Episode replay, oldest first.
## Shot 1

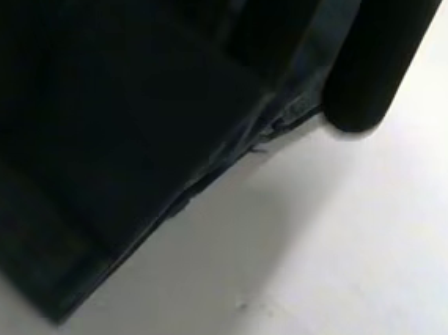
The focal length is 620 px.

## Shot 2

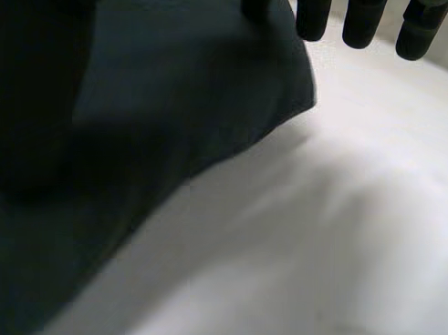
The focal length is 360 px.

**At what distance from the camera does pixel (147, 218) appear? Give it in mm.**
167

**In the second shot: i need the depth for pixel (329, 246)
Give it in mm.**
179

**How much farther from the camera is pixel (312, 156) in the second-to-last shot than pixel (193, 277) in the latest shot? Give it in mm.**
65

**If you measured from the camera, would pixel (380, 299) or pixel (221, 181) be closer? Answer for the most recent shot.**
pixel (380, 299)

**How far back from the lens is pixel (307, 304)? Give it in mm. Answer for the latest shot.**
150

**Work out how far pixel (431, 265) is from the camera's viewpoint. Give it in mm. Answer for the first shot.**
208

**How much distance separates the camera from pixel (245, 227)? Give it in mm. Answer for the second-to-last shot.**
177

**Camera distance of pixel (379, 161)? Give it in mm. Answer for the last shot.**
256

